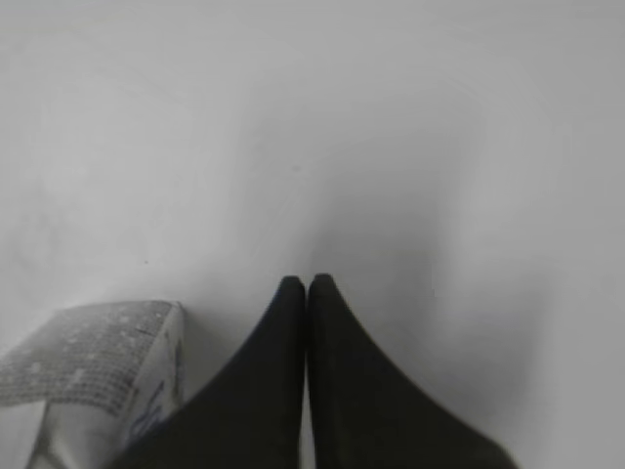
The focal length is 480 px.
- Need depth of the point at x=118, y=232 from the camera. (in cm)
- 15.6 cm.
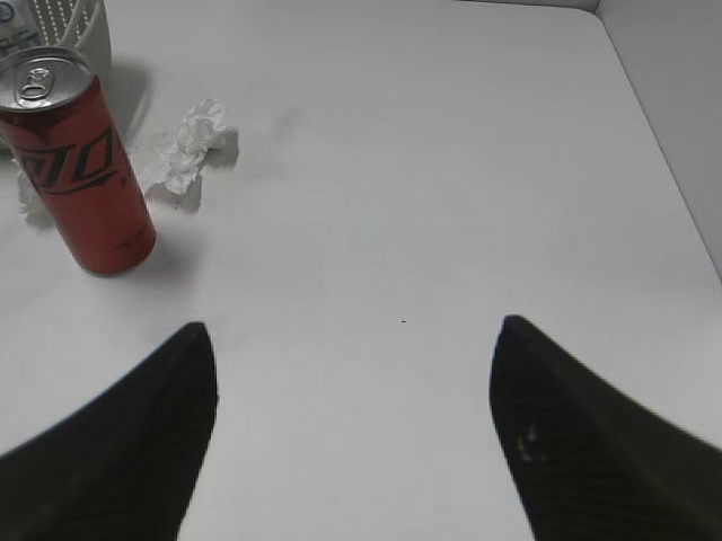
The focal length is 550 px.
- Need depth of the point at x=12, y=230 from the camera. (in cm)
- 39.3 cm.
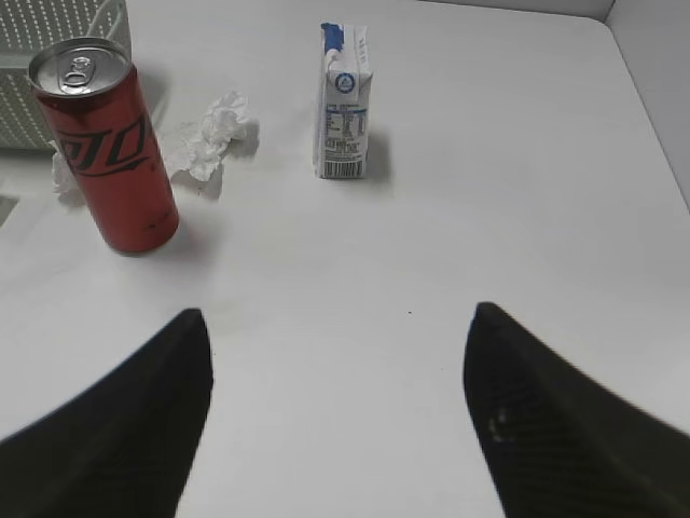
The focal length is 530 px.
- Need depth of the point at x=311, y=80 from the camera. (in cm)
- 52.2 cm.
